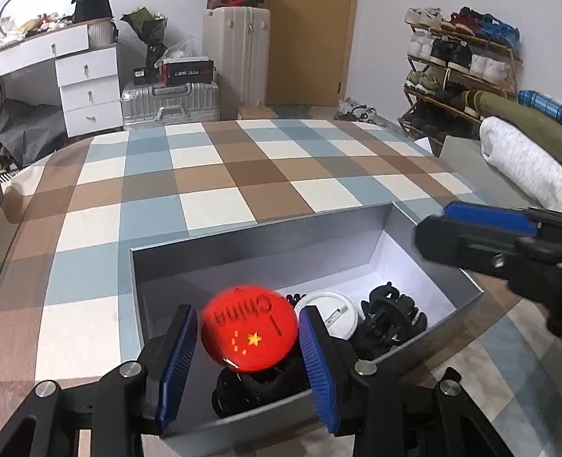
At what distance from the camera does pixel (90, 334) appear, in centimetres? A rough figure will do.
Somewhere near 16 cm.
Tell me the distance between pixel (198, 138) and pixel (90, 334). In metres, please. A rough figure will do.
I'd say 0.35 m.
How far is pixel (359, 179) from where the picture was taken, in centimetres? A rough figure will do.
Around 38 cm.
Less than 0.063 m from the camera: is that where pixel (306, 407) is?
no
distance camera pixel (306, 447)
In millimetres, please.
Depth: 126 mm.
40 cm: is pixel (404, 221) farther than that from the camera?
no
